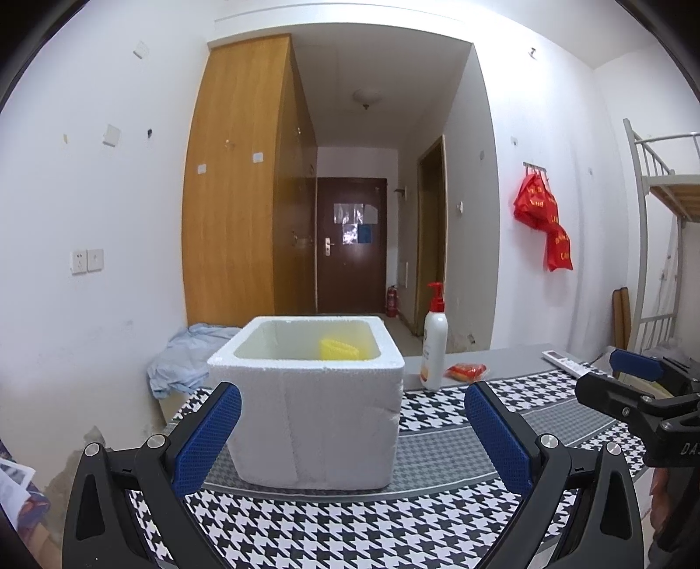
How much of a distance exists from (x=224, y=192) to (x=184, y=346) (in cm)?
88.2

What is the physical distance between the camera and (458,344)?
1929 mm

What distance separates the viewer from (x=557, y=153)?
3.981ft

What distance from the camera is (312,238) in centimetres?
352.9

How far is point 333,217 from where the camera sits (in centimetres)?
379.2

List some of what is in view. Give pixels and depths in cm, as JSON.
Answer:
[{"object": "white foam box", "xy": [313, 405], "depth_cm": 22.3}]

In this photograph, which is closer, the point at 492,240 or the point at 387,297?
the point at 492,240

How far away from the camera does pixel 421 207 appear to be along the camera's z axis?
273.4 centimetres

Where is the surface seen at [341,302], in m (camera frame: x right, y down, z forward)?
(-0.154, -0.022, 4.041)

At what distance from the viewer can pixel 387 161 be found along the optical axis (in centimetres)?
364.3

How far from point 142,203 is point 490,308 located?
6.502ft

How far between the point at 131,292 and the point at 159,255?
293mm

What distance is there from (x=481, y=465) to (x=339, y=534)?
0.641ft

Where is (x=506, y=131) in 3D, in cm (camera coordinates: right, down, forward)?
(94.0, -105.3, 119.4)

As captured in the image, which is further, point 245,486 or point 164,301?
point 164,301

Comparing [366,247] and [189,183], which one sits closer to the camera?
[189,183]

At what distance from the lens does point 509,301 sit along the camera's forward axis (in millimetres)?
1411

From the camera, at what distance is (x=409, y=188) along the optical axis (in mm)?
3158
